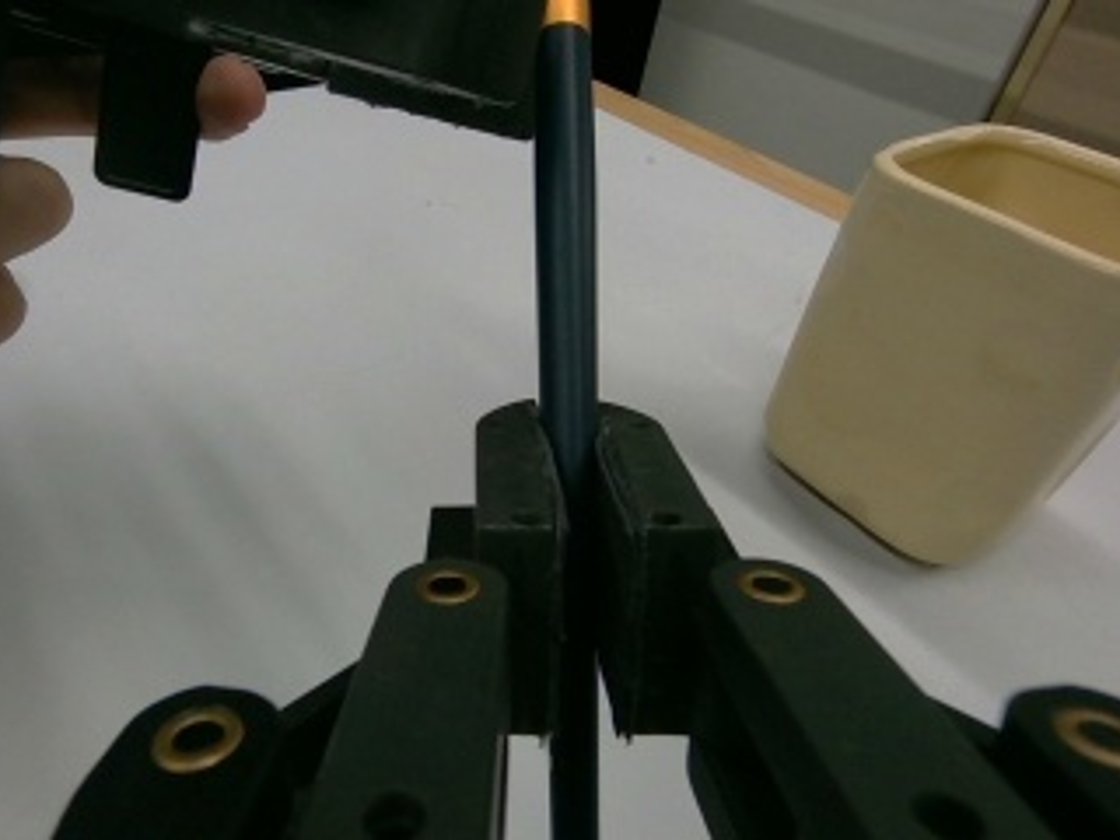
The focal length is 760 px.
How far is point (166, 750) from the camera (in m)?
0.052
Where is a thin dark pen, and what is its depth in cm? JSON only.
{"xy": [565, 96], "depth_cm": 8.3}
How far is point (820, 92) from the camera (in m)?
1.386
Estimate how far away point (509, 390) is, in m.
0.291
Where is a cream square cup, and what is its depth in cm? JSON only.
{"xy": [1030, 260], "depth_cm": 17.9}
